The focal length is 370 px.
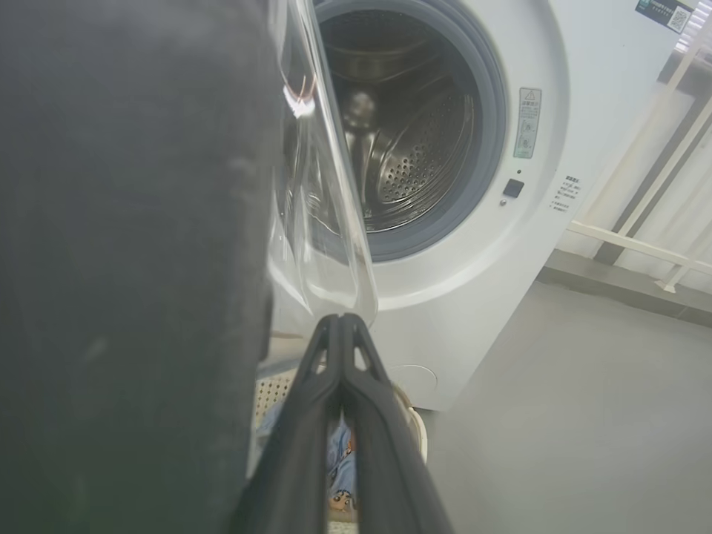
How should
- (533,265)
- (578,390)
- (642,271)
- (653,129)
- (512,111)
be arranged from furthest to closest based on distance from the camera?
1. (642,271)
2. (653,129)
3. (578,390)
4. (533,265)
5. (512,111)

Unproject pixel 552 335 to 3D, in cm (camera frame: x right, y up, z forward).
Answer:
(56.2, -19.8, 104.9)

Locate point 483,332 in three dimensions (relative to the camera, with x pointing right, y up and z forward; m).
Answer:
(0.205, -0.106, 0.588)

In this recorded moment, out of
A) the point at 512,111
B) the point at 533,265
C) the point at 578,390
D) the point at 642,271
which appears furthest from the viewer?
the point at 642,271

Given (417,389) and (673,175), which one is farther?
(673,175)

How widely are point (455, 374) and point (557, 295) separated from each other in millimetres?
823

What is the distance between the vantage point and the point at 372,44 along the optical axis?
385mm

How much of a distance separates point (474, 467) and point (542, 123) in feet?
1.812

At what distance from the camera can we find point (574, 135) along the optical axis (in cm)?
42.3

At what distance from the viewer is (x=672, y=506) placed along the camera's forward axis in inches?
25.66

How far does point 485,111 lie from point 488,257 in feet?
0.652

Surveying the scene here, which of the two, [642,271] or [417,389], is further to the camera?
[642,271]

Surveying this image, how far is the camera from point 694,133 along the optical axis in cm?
115.1

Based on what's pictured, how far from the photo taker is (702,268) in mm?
1377

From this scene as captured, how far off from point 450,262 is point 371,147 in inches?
7.84

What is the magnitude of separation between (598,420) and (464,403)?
32.8 centimetres

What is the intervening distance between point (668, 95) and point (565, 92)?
42.96 inches

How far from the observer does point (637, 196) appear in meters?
1.293

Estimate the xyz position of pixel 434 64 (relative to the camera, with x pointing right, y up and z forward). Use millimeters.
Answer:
(87, 221, 393)

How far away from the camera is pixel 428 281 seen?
1.799 feet

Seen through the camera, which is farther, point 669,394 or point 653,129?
point 653,129

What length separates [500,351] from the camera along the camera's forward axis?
92.2 cm

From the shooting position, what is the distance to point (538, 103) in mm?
416
